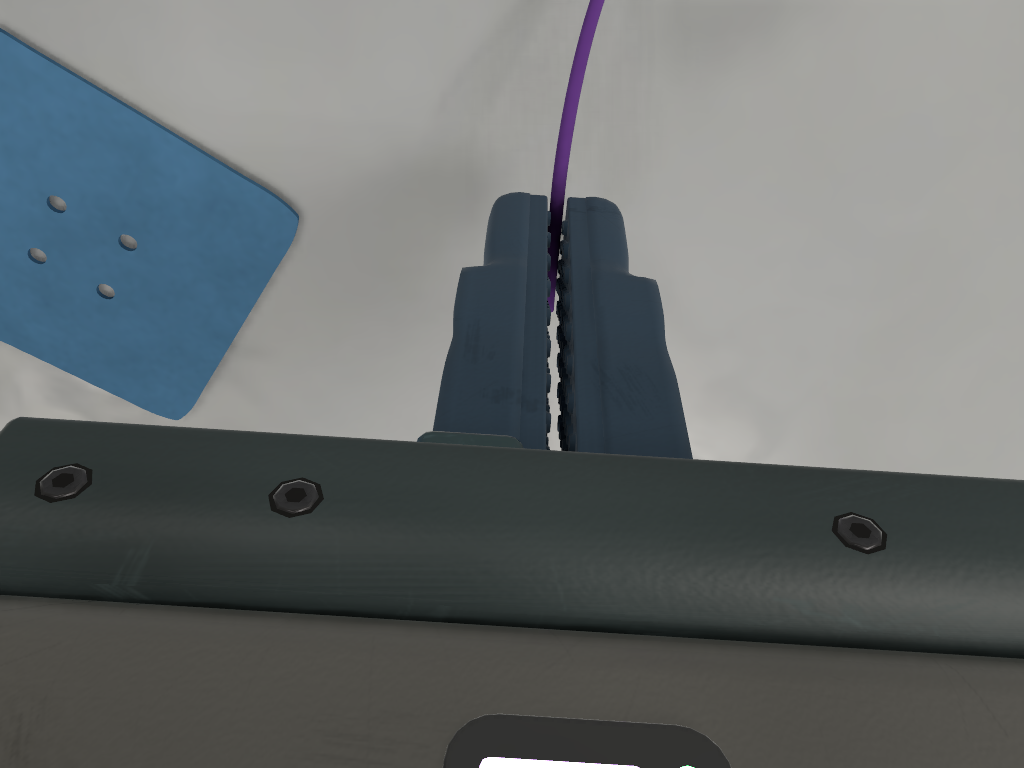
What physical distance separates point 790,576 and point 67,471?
0.211 feet

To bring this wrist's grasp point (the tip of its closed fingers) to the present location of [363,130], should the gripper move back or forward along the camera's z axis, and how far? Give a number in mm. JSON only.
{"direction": "forward", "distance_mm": 32}

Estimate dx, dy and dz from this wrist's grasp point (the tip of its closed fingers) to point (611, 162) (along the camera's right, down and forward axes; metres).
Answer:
(0.016, -0.025, 0.035)

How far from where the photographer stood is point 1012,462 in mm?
251

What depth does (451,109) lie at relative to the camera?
0.19 metres

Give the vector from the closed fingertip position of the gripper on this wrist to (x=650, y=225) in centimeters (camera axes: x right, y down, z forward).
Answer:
(2.7, -1.2, 4.5)

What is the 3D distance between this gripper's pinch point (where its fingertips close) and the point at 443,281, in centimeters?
6.3

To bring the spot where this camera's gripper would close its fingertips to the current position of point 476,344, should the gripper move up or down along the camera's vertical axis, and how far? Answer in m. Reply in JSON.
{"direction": "down", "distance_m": 0.023}

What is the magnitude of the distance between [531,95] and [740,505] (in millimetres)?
137

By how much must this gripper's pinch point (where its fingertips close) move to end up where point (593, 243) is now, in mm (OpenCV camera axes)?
(6, 4, -22)

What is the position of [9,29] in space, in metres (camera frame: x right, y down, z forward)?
(-0.113, -0.079, 0.182)

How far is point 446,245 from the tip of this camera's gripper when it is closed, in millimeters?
57

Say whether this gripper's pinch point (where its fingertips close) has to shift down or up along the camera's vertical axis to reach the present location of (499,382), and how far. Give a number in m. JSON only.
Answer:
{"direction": "down", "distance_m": 0.028}

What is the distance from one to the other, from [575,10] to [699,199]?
5.4cm

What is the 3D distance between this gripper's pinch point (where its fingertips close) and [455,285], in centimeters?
6.2

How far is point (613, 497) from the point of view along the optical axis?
7.5cm

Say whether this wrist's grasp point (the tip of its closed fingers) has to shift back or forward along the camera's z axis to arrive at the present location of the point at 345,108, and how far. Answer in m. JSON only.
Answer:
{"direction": "forward", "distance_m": 0.029}

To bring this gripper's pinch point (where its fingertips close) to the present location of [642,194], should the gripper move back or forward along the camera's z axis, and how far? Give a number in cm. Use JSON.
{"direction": "forward", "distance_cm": 4.0}

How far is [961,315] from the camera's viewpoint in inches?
8.61

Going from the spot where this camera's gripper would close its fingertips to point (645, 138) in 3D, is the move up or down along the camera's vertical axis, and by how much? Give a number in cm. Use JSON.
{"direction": "up", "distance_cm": 3.0}
